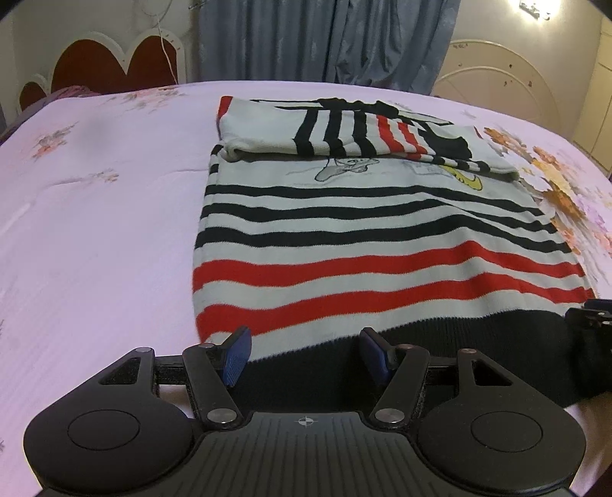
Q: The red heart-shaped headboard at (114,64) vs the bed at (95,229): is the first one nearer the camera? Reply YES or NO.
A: NO
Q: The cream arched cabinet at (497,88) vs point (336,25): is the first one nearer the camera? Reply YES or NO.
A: NO
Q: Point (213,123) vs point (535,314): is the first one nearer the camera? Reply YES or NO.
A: NO
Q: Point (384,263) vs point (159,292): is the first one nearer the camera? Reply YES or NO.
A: NO
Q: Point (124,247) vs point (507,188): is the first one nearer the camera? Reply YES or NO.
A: YES
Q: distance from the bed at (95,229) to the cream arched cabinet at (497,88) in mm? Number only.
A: 2326
